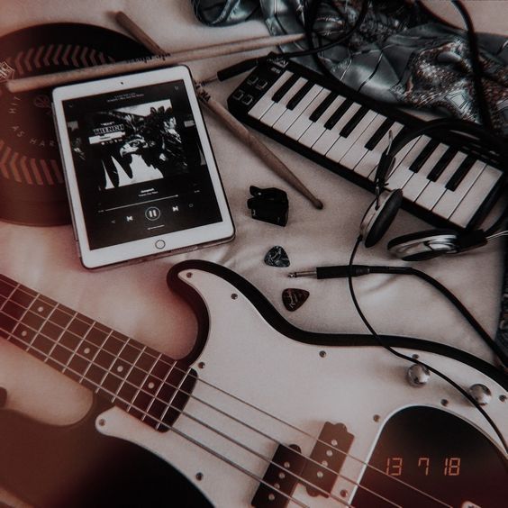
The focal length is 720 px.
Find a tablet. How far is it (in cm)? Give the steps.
Position in the image: (140, 167)
Edge pixels: (111, 78), (167, 253)
Size in pixels = √((167 − 111)² + (253 − 78)²) = 184 px
Actual size ≈ 21.7 cm
Depth = focal length × actual size / size in pixels = 720 × 21.7 / 184 = 84.9 cm
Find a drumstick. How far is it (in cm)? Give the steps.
Position in the image: (146, 62)
Edge pixels: (8, 86), (303, 35)
Size in pixels = √((303 − 8)² + (86 − 35)²) = 299 px
Actual size ≈ 37.6 cm
Depth = focal length × actual size / size in pixels = 720 × 37.6 / 299 = 90.5 cm
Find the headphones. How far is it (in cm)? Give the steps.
Position in the image: (394, 200)
Edge pixels: (389, 250), (477, 124)
Size in pixels = √((477 − 389)² + (250 − 124)²) = 154 px
Actual size ≈ 17.0 cm
Depth = focal length × actual size / size in pixels = 720 × 17.0 / 154 = 79.5 cm
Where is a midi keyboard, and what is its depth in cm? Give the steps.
Position in the image: (363, 140)
Edge pixels: (241, 83), (495, 199)
Size in pixels = √((495 − 241)² + (199 − 83)²) = 279 px
Actual size ≈ 33.9 cm
Depth = focal length × actual size / size in pixels = 720 × 33.9 / 279 = 87.5 cm
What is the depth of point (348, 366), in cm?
78.3
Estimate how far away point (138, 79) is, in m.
0.895
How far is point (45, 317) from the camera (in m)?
0.808
